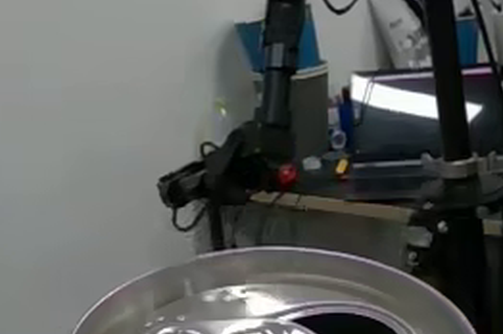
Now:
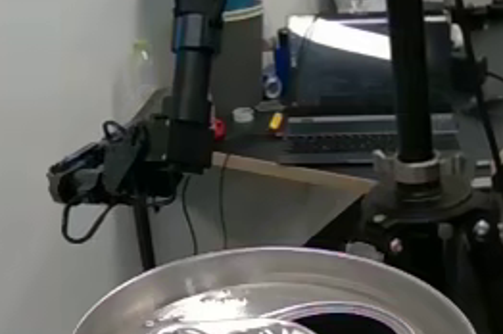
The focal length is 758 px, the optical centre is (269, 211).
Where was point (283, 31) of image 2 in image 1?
[346, 89]
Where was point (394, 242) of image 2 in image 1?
[441, 224]
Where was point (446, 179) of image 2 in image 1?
[483, 174]
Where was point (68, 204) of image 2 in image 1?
[175, 205]
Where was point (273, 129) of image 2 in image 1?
[339, 173]
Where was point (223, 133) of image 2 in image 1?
[295, 177]
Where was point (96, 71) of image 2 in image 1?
[181, 126]
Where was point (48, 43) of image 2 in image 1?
[141, 100]
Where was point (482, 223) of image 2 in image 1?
out of view
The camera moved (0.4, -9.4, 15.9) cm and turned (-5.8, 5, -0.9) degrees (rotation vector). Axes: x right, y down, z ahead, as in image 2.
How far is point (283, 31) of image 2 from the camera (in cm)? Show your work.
Match in image 1: (346, 89)
Lens distortion: small
With the camera's turn undone = (346, 89) rotated by (5.8, -5, 0.9) degrees = (283, 10)
Shift in y = 10 - 31 = -21 px
Pixels from centre = 10 - 211 = -201 px
Depth = (focal length * move down - pixels from centre * move ahead) / shift = (758 * (-9.4) - (-201) * 15.9) / (-21) = (-7125.2 - (-3195.9)) / (-21) = -3929.3 / (-21) = 187.1 cm
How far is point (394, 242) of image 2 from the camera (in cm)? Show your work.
Match in image 1: (441, 224)
Lens distortion: small
With the camera's turn undone = (441, 224) rotated by (5.8, -5, 0.9) degrees = (373, 150)
Shift in y = 150 - 242 = -92 px
Pixels from centre = 150 - 211 = -61 px
Depth = (focal length * move down - pixels from centre * move ahead) / shift = (758 * (-9.4) - (-61) * 15.9) / (-92) = (-7125.2 - (-969.9)) / (-92) = -6155.3 / (-92) = 66.9 cm
